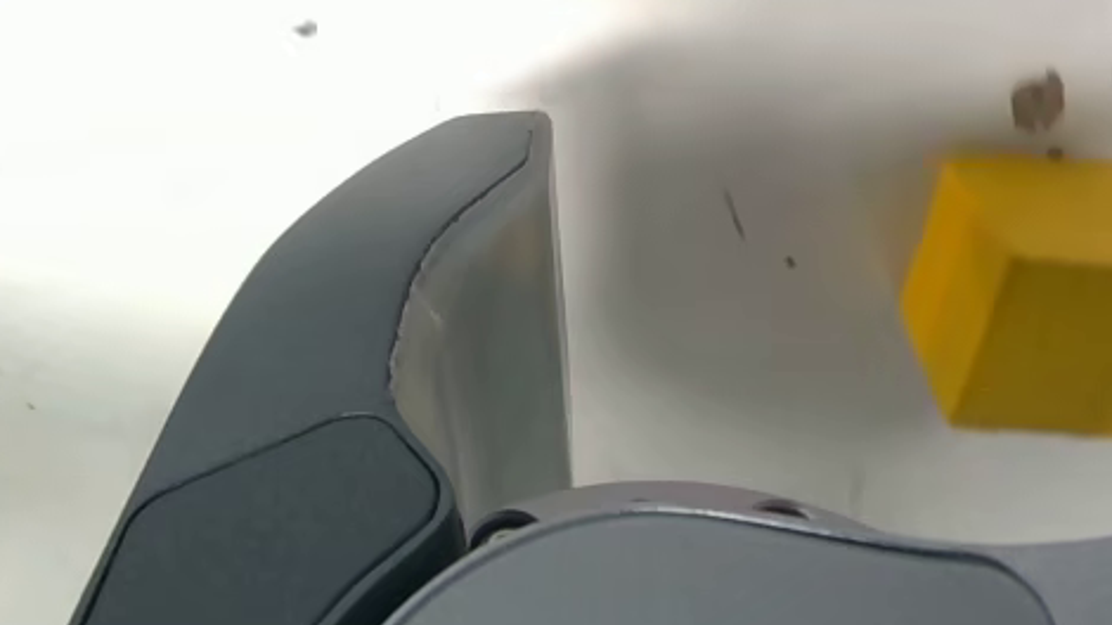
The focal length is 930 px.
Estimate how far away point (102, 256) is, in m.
0.218
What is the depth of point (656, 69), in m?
0.185
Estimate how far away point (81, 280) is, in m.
0.222
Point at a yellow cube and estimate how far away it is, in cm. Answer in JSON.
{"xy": [1068, 299], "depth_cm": 15.9}
